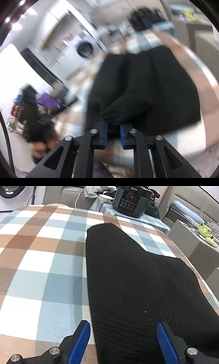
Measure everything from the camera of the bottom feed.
Q: What depth would a depth sensor at the camera report for the checked table cover at 19,271?
(A) 359mm
(B) 247mm
A: (B)
Q: How do pixel 50,192 and the black cooker at 131,202 compare, which is closer to the camera?
(A) pixel 50,192
(B) the black cooker at 131,202
A: (B)
Q: i need the depth for pixel 183,363
(A) 121mm
(B) 61mm
A: (B)
Q: What's the depth to pixel 72,280?
(A) 163mm
(B) 275mm
A: (B)
Q: How much distance lies between the checked table cover at 19,271 and pixel 162,193, point to point?
(A) 3357mm
(B) 1683mm
(C) 2377mm
A: (A)
Q: Nearer to camera: pixel 91,187, or pixel 164,264?
(A) pixel 91,187
(B) pixel 164,264
A: (B)
Q: Tell me which of pixel 162,193 and pixel 35,350 sits nearer to the lens.
(A) pixel 162,193
(B) pixel 35,350
A: (B)
Q: Based on this photo, what's the distance between the black cooker at 131,202 and pixel 183,363?
(A) 6471mm
(B) 2035mm
(C) 1141mm
(D) 3629mm
A: (C)
